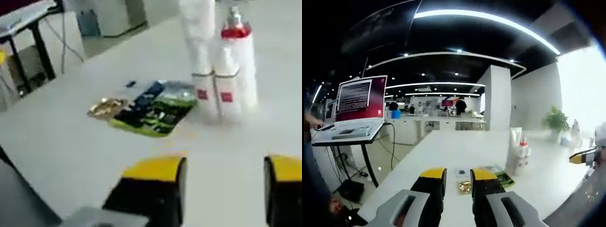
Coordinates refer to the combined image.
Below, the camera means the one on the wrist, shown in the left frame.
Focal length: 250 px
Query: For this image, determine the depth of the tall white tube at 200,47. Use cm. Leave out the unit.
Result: 28.8
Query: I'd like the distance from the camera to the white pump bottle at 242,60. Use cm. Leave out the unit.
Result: 28.6
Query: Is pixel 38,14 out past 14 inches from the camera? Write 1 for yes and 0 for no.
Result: 1
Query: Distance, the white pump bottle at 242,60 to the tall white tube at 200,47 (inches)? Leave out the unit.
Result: 2.2
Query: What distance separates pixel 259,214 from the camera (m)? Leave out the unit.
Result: 0.207
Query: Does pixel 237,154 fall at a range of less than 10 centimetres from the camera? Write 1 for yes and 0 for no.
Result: 0
